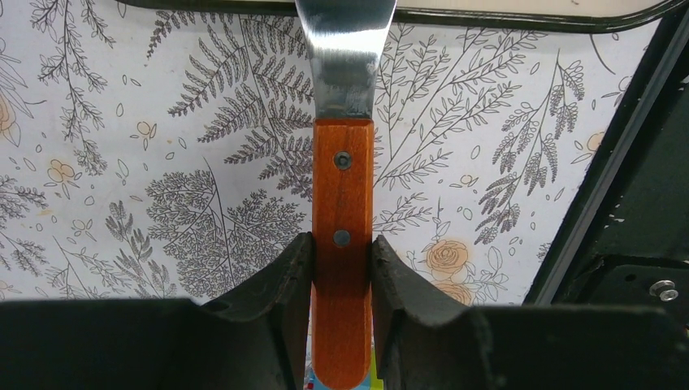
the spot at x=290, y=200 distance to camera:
208 millimeters
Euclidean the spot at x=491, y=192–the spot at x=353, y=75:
117 millimeters
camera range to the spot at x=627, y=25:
142 millimeters
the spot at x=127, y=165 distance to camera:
202 millimeters
